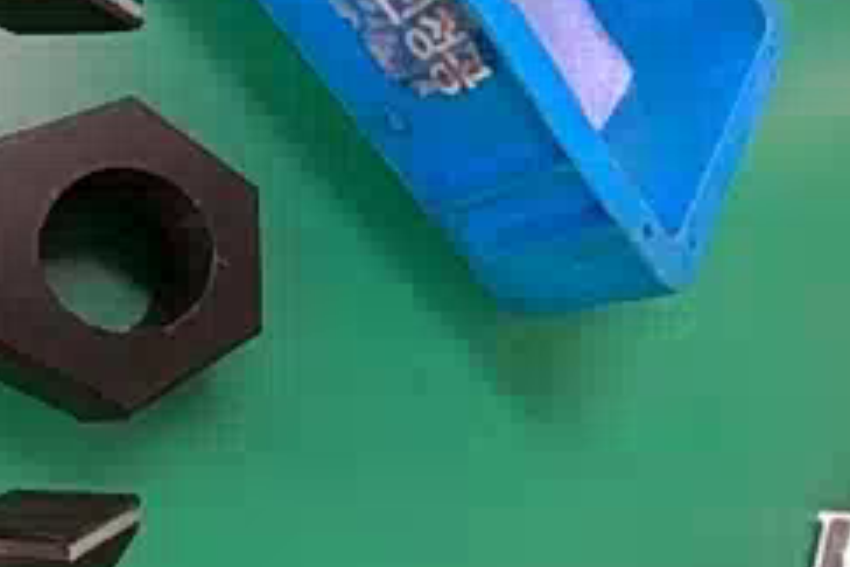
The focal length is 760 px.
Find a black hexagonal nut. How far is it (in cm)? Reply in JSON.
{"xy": [110, 155], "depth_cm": 22.5}
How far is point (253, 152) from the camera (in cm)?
31.8
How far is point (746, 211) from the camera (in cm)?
61.4
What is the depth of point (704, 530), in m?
0.50
